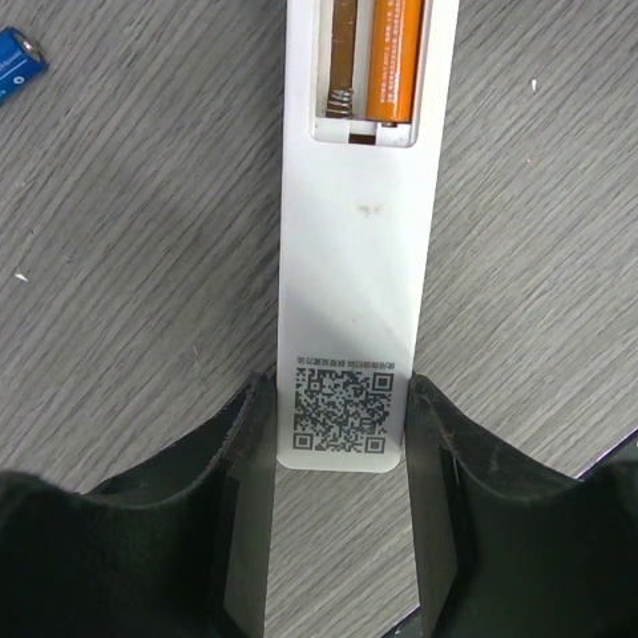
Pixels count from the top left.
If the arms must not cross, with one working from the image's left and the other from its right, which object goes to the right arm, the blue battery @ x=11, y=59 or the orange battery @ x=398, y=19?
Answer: The orange battery
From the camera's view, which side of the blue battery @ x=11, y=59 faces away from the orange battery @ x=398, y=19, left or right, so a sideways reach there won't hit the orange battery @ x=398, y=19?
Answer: Left
